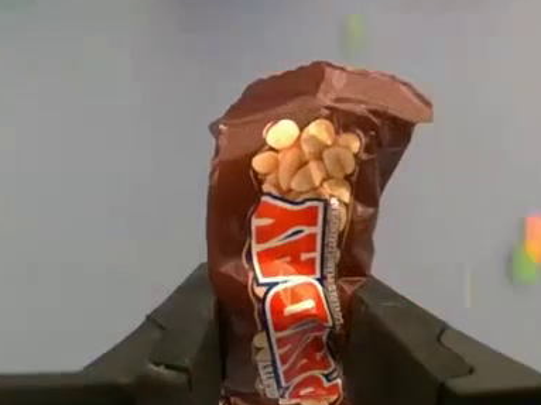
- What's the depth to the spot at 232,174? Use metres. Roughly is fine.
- 0.08 metres.
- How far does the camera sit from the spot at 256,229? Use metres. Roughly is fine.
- 0.08 metres.
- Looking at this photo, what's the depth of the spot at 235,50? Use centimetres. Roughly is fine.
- 30 centimetres.
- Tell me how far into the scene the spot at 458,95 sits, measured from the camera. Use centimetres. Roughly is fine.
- 30 centimetres.
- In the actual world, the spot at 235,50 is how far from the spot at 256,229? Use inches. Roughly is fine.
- 10 inches.
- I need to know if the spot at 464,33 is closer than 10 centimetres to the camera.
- No.
